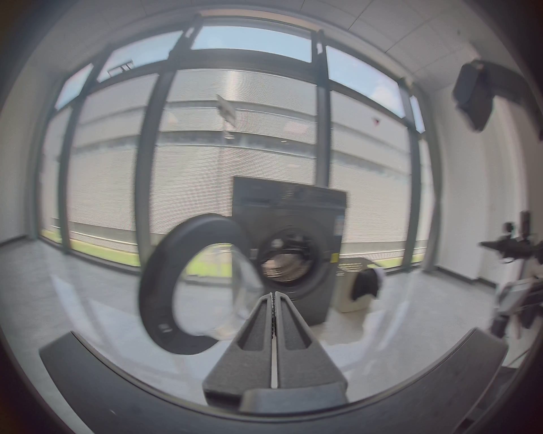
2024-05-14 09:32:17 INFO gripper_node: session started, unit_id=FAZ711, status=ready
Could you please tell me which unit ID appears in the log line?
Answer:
The unit ID in the log line is FAZ711.
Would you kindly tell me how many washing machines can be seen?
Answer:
Just one
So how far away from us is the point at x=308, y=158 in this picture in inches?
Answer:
48.5 inches
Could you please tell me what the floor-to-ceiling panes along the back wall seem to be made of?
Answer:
They seem to be made of glass.
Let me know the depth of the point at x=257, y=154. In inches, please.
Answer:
45.2 inches
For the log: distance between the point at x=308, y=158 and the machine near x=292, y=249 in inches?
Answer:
34.4 inches
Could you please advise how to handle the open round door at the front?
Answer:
Swing it gently on its hinge
